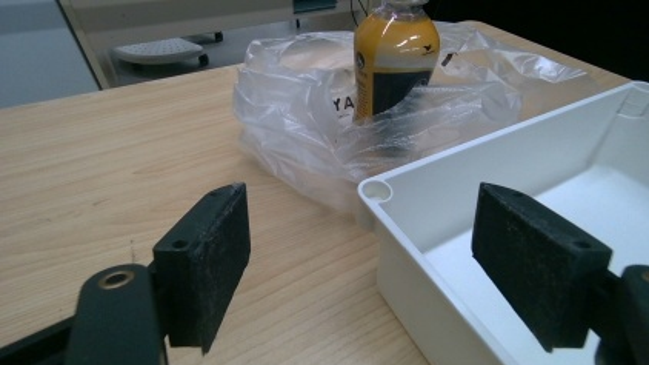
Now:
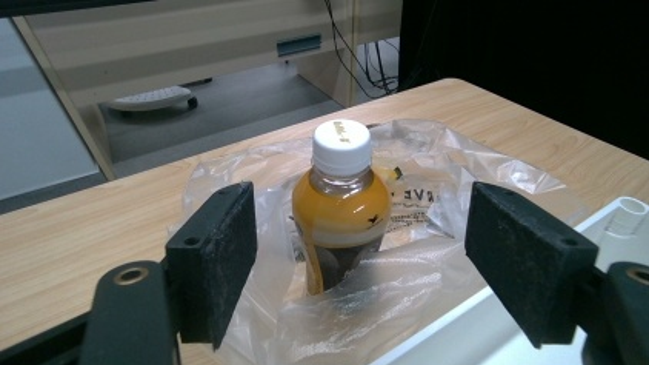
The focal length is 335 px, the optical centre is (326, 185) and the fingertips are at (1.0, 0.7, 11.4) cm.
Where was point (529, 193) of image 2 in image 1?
[550, 82]
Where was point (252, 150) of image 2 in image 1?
[300, 36]
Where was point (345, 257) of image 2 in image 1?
[399, 84]
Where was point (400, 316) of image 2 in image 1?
[447, 128]
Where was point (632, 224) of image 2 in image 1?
[643, 103]
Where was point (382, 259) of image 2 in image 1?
[431, 88]
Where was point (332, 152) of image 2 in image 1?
out of view
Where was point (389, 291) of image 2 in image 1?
[436, 112]
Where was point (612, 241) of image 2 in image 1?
[623, 122]
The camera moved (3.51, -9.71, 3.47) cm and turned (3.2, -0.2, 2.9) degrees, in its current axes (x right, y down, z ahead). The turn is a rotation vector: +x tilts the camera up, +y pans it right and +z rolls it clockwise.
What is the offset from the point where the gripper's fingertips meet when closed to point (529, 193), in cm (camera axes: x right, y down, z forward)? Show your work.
Match in image 1: (550, 82)
Lens distortion: small
Without the rotation = (550, 82) rotated by (-3.2, 0.2, -2.9) degrees = (543, 91)
Parallax in y = 91 - 193 = -102 px
Pixels from centre = 91 - 185 = -94 px
Depth = (focal length * move down - pixels from centre * move ahead) / parallax = (335 * (-9.71) - (-94) * 3.47) / (-102) = (-3252.85 - (-326.18)) / (-102) = -2926.67 / (-102) = 28.7 cm
Right of the camera ~ 17.6 cm
Down from the camera ~ 0.7 cm
From the fingertips = (right, down, depth) - fingertips = (17.6, 0.7, 28.7) - (1.0, 0.7, 11.4) = (16.6, 0.0, 17.3) cm
If I closed now, would that point be between the fingertips? no
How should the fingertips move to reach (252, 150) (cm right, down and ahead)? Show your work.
Match in image 1: (300, 36)
Lens distortion: small
Without the rotation = (300, 36) rotated by (-3.2, 0.2, -2.9) degrees = (295, 59)
Parallax in y = 59 - 150 = -91 px
Pixels from centre = 59 - 185 = -126 px
Depth = (focal length * move down - pixels from centre * move ahead) / parallax = (335 * (-9.71) - (-126) * 3.47) / (-91) = (-3252.85 - (-437.22)) / (-91) = -2815.63 / (-91) = 30.9 cm
Right of the camera = (x - centre x) * depth / focal length = (252 - 326) * 30.9 / 335 = -6.8 cm
Down from the camera = (y - centre y) * depth / focal length = (150 - 185) * 30.9 / 335 = -3.2 cm
From the fingertips = (right, down, depth) - fingertips = (-6.8, -3.2, 30.9) - (1.0, 0.7, 11.4) = (-7.8, -3.9, 19.5) cm
If I closed now, would that point be between the fingertips? no
